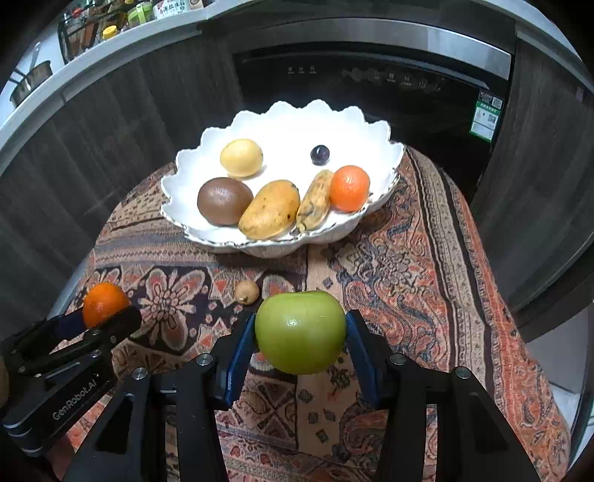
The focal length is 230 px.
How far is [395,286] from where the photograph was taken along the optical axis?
7.62 inches

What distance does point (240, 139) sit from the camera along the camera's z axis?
27.2 cm

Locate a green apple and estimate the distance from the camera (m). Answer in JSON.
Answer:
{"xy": [301, 332], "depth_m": 0.097}

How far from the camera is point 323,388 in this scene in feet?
0.502

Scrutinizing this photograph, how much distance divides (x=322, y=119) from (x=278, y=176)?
118mm

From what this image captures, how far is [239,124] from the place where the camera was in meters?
0.312

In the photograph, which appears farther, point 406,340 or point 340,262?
point 340,262

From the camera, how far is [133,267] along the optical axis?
24.9cm

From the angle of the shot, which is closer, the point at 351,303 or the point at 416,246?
the point at 351,303

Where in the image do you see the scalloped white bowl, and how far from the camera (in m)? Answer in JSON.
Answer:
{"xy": [382, 134], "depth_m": 0.242}

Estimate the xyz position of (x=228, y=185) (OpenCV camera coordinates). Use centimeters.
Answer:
(-7.6, -7.4, 22.8)

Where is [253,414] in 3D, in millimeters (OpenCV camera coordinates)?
(-37, 126, 146)

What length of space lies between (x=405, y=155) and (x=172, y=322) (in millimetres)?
386

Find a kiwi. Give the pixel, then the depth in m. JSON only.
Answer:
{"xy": [224, 200], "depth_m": 0.224}

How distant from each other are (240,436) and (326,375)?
0.088m

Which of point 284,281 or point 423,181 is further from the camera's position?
point 423,181

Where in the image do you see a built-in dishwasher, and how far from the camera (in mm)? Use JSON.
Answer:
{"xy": [371, 85], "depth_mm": 319}

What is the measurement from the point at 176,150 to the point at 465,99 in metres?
0.624

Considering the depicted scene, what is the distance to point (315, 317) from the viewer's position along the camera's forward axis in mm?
99

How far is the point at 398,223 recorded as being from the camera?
0.234 meters

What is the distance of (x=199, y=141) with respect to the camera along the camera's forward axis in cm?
51.1
